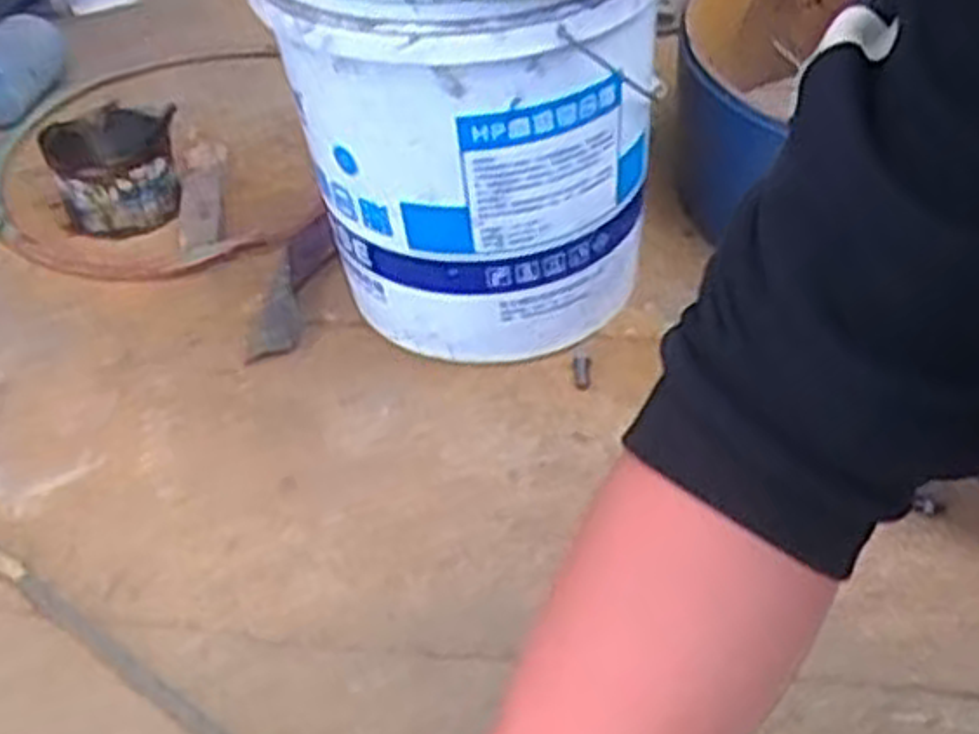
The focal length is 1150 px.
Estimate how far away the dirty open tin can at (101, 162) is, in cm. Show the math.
Endpoints: (45, 163), (175, 163)
Physical size ~ 11.6 cm
Size in the image = 175 - 45 = 130 px
Distance = focal length * physical size / size in the image = 1150 * 11.6 / 130 = 102.6 cm
